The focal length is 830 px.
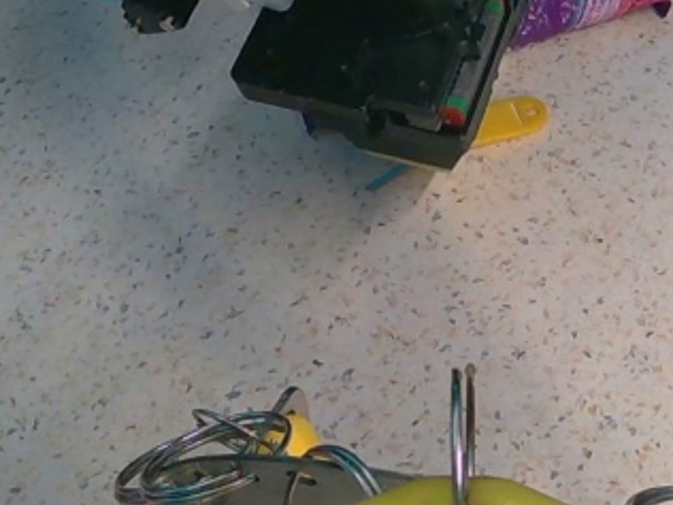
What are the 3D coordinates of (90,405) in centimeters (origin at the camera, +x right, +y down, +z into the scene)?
(-8.1, 5.1, 29.4)

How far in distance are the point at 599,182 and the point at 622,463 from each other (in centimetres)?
11.0

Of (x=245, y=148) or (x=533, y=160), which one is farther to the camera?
(x=245, y=148)

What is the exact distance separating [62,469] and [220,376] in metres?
0.06

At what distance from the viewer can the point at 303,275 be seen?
307 mm

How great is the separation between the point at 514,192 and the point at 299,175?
85 millimetres

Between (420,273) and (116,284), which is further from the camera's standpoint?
(116,284)

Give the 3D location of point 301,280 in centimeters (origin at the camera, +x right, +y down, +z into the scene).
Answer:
(-1.2, 1.0, 30.5)

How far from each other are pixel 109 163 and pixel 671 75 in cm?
23.6

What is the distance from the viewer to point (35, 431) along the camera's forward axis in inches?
11.50

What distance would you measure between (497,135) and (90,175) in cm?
16.7

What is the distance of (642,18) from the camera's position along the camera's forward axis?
13.74 inches

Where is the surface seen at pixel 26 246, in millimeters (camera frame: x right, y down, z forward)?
(-118, -3, 339)

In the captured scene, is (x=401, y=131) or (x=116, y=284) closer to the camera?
(x=401, y=131)

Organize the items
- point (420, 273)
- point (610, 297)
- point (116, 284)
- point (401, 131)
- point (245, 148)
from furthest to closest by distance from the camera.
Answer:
point (245, 148) → point (116, 284) → point (420, 273) → point (610, 297) → point (401, 131)

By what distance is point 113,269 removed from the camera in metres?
0.32

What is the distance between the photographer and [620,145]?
31.2 cm

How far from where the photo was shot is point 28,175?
1.185ft

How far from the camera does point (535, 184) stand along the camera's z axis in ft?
1.02

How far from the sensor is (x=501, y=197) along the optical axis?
309 mm

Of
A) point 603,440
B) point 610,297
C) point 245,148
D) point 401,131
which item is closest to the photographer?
point 401,131

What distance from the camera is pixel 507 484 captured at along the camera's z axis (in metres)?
0.09

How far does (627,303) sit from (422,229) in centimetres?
7.9
